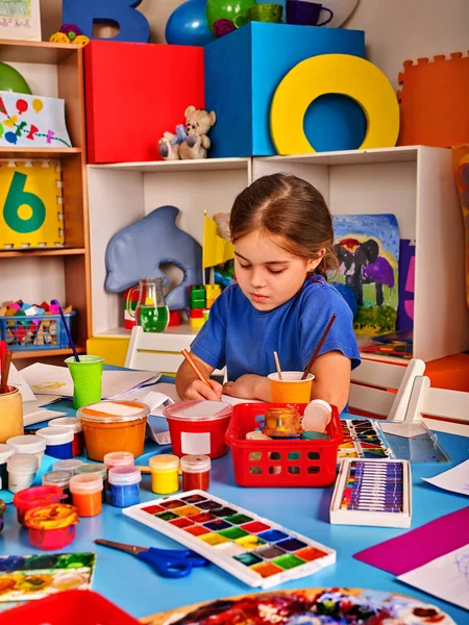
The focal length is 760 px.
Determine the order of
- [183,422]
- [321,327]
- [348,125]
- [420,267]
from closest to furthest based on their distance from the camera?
[183,422] < [321,327] < [420,267] < [348,125]

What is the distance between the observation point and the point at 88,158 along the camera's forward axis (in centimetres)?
290

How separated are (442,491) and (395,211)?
1.75 metres

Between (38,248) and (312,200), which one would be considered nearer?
(312,200)

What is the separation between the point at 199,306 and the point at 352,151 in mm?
868

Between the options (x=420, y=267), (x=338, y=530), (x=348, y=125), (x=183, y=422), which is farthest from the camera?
(x=348, y=125)

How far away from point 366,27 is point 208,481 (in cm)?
216

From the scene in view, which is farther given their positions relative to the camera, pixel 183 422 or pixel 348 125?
pixel 348 125

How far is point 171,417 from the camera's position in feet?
3.90

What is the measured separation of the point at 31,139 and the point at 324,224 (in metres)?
1.65

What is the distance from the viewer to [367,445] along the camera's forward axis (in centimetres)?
123

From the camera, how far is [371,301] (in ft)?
8.83

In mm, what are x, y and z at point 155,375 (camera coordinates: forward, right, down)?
(1791, -186, 149)

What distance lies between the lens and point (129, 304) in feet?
9.74

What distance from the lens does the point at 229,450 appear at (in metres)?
1.25

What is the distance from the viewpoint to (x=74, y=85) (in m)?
2.91

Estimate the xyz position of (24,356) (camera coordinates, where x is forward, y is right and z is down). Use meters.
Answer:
(2.86, -0.79, 0.17)

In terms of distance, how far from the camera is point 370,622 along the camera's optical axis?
0.71 m

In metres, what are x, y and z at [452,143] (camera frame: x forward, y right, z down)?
(2.48, 0.71, -0.55)

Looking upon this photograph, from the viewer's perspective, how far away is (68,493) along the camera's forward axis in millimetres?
1017

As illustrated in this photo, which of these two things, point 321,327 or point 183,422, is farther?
point 321,327

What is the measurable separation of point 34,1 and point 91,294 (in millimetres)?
1088

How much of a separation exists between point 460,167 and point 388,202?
41 centimetres
